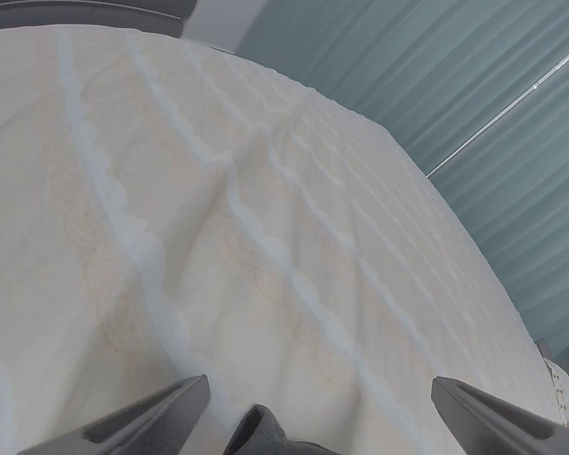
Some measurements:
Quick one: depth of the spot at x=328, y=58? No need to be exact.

139cm.

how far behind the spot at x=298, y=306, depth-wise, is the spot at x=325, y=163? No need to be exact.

16cm.

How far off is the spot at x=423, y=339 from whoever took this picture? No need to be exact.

18cm.

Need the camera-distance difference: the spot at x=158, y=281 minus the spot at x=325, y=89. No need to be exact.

-136cm.

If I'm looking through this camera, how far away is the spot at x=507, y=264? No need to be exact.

102cm.

